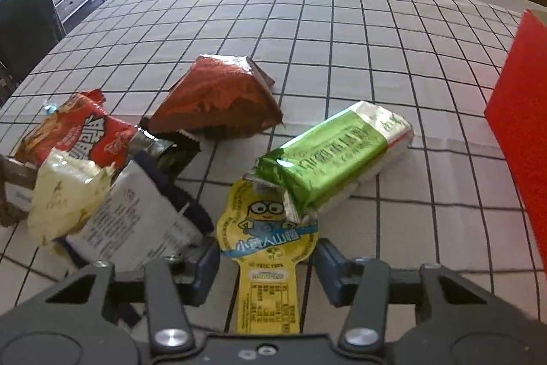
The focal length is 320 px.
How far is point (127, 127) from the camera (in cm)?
22.3
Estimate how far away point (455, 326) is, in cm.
5.3
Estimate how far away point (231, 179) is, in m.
0.22
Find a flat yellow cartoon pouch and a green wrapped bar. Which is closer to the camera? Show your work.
Flat yellow cartoon pouch: at (269, 256), depth ≈ 14.4 cm
Green wrapped bar: at (331, 156), depth ≈ 18.5 cm
Depths: 14.4 < 18.5
Closer to the camera: flat yellow cartoon pouch
